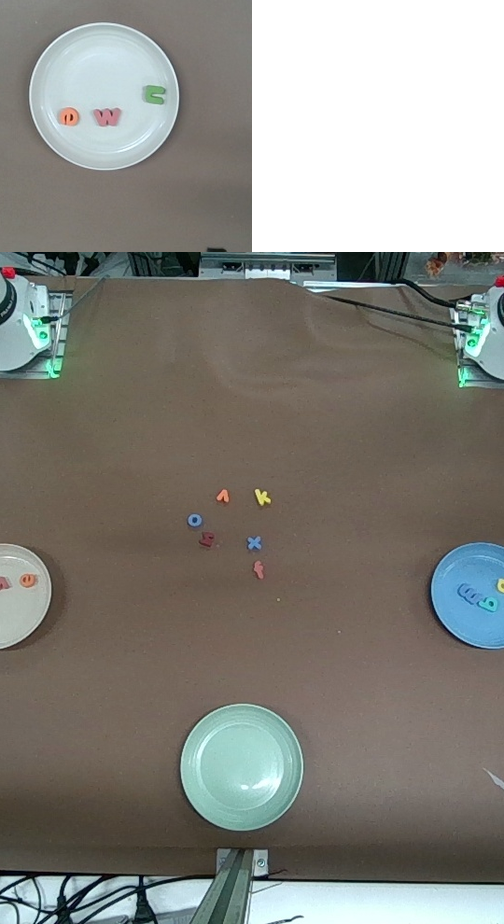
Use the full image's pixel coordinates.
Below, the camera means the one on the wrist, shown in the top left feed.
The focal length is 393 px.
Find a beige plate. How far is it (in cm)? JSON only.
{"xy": [97, 63], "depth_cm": 52.7}
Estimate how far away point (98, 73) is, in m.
0.53
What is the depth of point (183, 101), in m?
0.54
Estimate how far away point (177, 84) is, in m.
0.51
